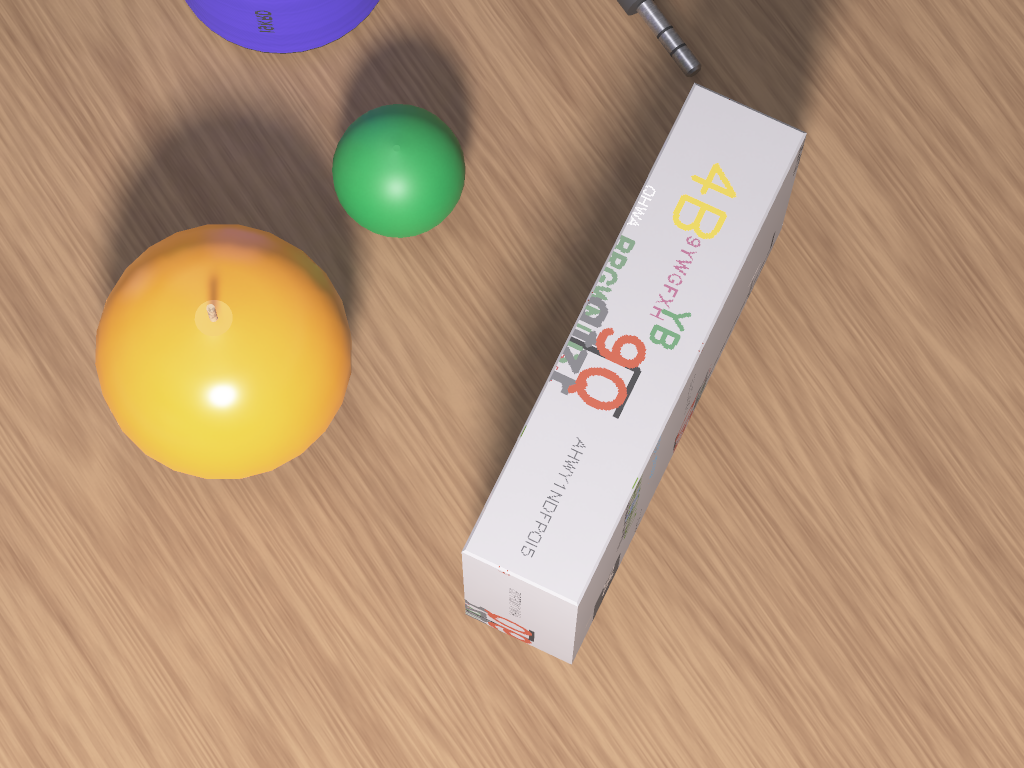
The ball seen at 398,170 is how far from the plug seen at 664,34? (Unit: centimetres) 10.9 cm
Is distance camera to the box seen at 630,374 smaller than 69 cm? no
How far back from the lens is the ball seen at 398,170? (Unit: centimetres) 98.1 cm
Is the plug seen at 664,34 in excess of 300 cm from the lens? no
